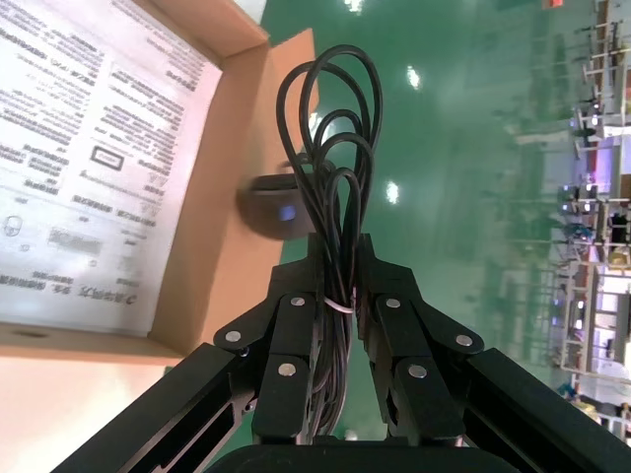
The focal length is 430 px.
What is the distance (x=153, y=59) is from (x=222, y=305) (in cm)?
17.2

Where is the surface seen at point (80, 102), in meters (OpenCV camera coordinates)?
(-0.139, -0.079, 0.254)

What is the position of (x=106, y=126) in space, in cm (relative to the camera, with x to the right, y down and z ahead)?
(-12.9, -6.8, 26.6)

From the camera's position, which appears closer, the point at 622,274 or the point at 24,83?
the point at 24,83

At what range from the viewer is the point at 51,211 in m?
0.245

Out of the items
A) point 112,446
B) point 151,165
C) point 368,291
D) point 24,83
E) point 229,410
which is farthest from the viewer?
point 151,165

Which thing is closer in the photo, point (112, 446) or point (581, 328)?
point (112, 446)

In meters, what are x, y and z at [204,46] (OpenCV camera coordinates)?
(-0.082, -0.140, 0.318)

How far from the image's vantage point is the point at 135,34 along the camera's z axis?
27.8cm

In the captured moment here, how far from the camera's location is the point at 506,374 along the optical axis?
89mm

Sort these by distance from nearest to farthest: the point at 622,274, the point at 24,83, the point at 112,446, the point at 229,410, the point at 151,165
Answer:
1. the point at 112,446
2. the point at 229,410
3. the point at 24,83
4. the point at 151,165
5. the point at 622,274

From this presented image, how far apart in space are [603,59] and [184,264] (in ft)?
21.351

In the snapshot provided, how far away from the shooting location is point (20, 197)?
0.233 metres

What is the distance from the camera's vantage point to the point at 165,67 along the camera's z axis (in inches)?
11.58

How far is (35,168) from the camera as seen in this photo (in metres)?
0.238

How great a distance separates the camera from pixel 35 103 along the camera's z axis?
237mm

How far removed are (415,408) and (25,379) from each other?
246mm

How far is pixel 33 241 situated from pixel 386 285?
0.702 feet

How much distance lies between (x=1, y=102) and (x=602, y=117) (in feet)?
20.593

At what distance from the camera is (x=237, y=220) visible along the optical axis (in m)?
0.302

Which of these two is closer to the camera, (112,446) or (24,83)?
(112,446)

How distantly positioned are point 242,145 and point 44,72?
124 millimetres

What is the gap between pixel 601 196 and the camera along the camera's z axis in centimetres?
516.2
